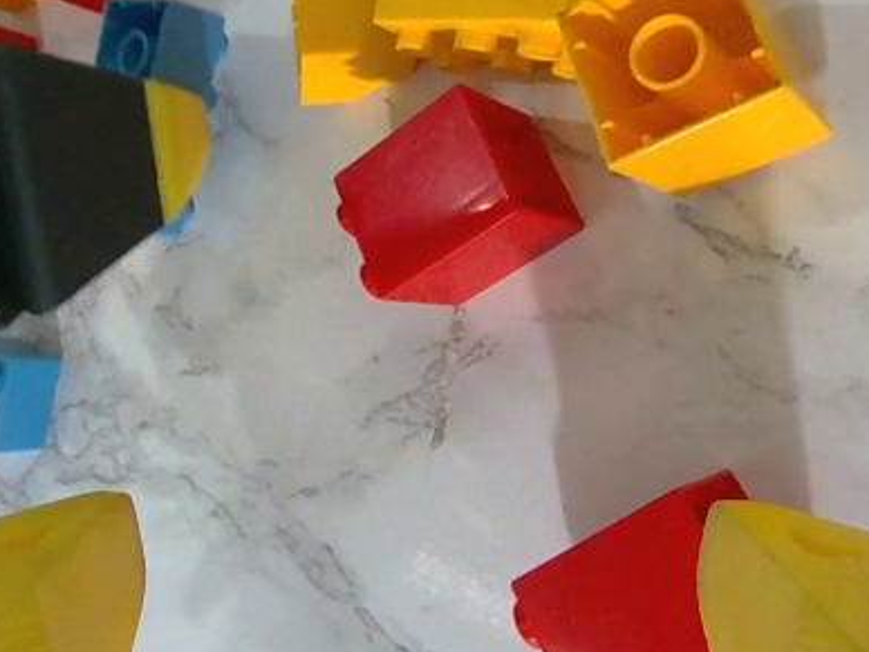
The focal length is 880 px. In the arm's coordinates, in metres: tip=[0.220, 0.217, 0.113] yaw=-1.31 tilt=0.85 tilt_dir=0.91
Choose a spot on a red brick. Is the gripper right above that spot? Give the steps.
Red brick: pixel (632, 621)
Where the gripper would land: (661, 487)
Gap right in the image: about -0.006 m
Gap up in the image: about -0.022 m
Image right, in the arm's axes = (cos(yaw), sin(yaw)) = (cos(-1.31), sin(-1.31)) = (0.258, -0.966)
Image up, in the arm's axes = (-sin(yaw), cos(yaw)) = (0.966, 0.258)
Move = gap right * image right + gap up * image up = -0.006 * (0.258, -0.966) + (-0.022) * (0.966, 0.258) = (-0.023, 0.000) m
New position = tip + move = (0.220, 0.217) + (-0.023, 0.000) = (0.197, 0.217) m
Length of the move = sqrt((-0.023)^2 + 0.000^2) = 0.023 m
Lined up (within 0.02 m)? 0.023 >= 0.02, so no
